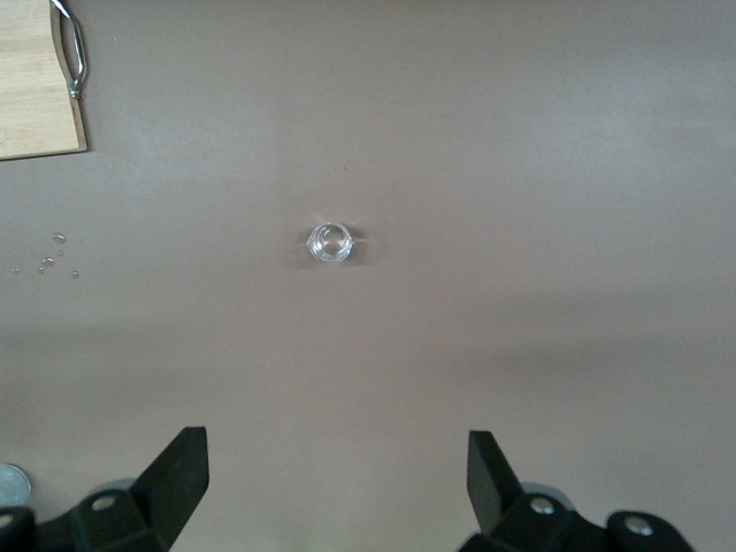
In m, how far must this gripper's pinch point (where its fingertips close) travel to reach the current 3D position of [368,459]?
0.500

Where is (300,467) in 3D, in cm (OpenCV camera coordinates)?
(-9.9, 26.8, 62.6)

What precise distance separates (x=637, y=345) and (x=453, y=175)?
0.339 m

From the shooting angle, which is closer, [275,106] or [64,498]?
[275,106]

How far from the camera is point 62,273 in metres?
0.580

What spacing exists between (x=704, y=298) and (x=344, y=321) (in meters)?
0.478

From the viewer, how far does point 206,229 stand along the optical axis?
0.570m

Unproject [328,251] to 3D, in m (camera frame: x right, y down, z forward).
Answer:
(-0.055, -0.034, 0.574)

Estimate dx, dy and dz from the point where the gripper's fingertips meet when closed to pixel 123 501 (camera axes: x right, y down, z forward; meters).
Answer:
(-0.048, -0.007, -0.059)

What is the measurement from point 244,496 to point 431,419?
0.291 m

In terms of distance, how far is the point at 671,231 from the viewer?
0.570 m

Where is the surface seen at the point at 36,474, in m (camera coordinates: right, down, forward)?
(-0.476, 0.280, 0.628)

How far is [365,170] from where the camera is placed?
21.95 inches

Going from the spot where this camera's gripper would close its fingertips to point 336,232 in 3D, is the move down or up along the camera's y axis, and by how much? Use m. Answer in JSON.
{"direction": "up", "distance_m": 0.117}

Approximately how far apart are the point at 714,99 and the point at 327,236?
0.508 m

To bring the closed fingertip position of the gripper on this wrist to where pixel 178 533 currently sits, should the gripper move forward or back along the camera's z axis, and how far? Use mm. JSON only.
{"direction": "back", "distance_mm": 38}

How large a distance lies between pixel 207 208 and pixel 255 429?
1.006 feet

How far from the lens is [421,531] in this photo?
0.643 meters

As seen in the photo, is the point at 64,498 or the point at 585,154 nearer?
the point at 585,154

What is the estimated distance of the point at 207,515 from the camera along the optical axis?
0.639 meters

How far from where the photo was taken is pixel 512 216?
0.567m

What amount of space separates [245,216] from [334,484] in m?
0.393

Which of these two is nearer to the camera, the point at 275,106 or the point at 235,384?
the point at 275,106

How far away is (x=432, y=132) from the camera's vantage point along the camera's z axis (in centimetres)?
55.0

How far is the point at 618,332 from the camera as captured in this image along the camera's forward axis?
59.2cm
